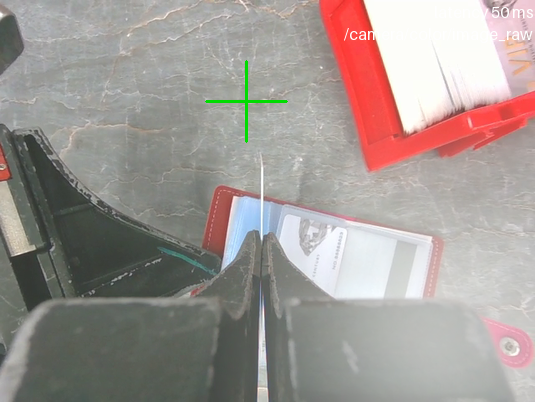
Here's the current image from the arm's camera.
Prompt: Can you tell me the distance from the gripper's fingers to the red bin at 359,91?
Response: 11.5 cm

